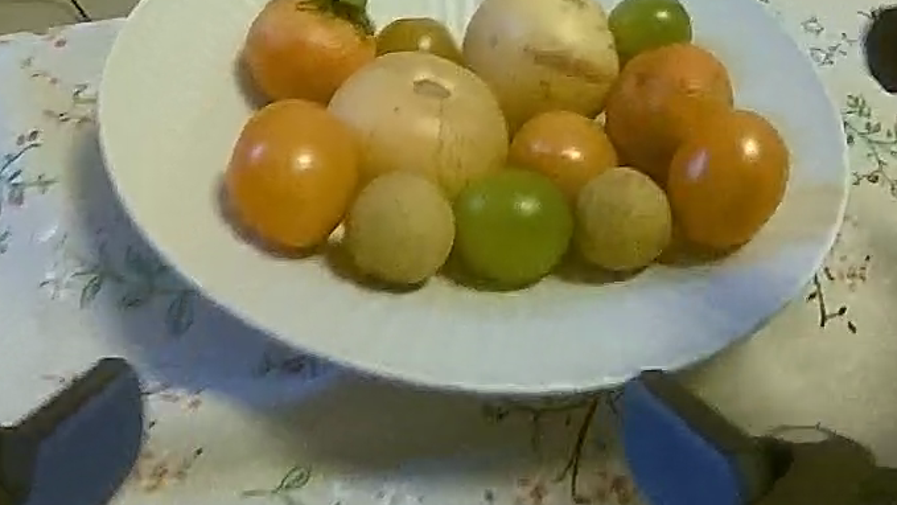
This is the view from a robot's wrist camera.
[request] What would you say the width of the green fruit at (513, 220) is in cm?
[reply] Approximately 2.9 centimetres.
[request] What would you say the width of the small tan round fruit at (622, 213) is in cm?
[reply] Approximately 2.4 centimetres.
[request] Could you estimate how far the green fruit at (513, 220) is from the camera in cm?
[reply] Approximately 24.0 centimetres.
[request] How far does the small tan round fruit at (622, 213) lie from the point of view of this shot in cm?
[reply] Approximately 23.8 centimetres.
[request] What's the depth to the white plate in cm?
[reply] Approximately 27.6 centimetres.
